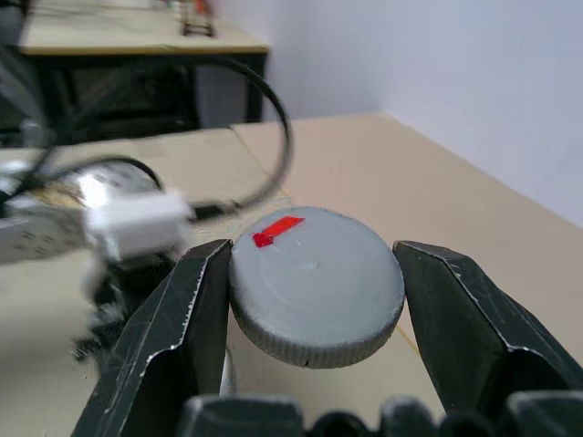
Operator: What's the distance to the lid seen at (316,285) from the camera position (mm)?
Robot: 88
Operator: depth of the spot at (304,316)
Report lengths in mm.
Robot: 81
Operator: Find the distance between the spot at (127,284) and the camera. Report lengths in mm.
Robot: 215
